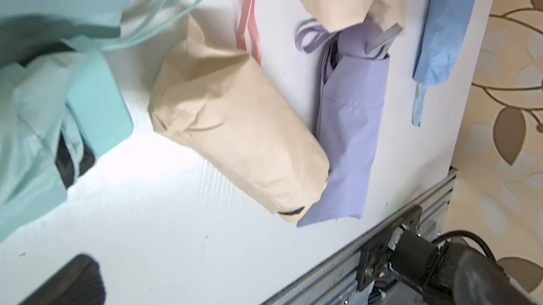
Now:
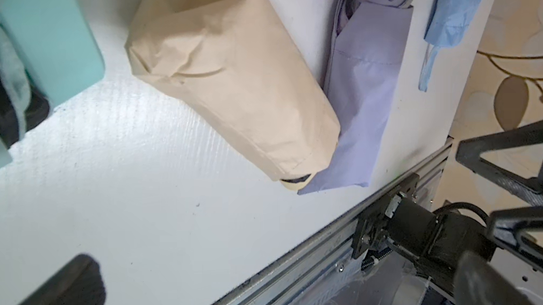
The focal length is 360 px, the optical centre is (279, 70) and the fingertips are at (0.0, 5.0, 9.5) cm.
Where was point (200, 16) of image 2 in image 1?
[204, 84]
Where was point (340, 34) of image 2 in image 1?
[327, 83]
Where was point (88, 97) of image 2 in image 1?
[120, 148]
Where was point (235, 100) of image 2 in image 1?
[233, 147]
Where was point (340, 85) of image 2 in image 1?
[329, 127]
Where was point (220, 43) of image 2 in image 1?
[220, 103]
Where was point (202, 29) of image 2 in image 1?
[206, 94]
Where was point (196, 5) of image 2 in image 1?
[201, 75]
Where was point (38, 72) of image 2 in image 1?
[88, 134]
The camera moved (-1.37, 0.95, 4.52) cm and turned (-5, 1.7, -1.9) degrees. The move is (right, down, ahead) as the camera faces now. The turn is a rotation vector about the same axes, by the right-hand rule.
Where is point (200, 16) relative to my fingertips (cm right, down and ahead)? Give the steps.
In image 1: (204, 84)
Lens distortion: small, but non-square pixels can throw off triangulation
Estimated depth ≈ 14.7 cm
Right of the camera = (x - centre x) × depth / focal length = (200 - 279) × 14.7 / 360 = -3.2 cm
Down from the camera = (y - centre y) × depth / focal length = (16 - 70) × 14.7 / 360 = -2.2 cm
Offset = (right, down, depth) - fingertips = (-3.2, -2.2, 14.7) - (0.0, 5.0, 9.5) = (-3.2, -7.2, 5.2) cm
Between the fingers? no
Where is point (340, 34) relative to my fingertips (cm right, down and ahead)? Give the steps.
In image 1: (327, 83)
Lens distortion: small
Corrected for the turn = (327, 83) rotated by (5, -1.7, 1.9) degrees = (316, 53)
Parallax in x = 316 - 340 = -24 px
Pixels from centre = 316 - 279 = 37 px
Depth = (focal length × move right - pixels from centre × move ahead) / parallax = (360 × (-1.37) - 37 × 4.52) / (-24) = (-493.2 - 167.24) / (-24) = -660.44 / (-24) = 27.5 cm
Right of the camera ≈ 4.7 cm
Down from the camera ≈ -2.6 cm
Offset = (right, down, depth) - fingertips = (4.7, -2.6, 27.5) - (0.0, 5.0, 9.5) = (4.7, -7.6, 18.0) cm
Between the fingers? no
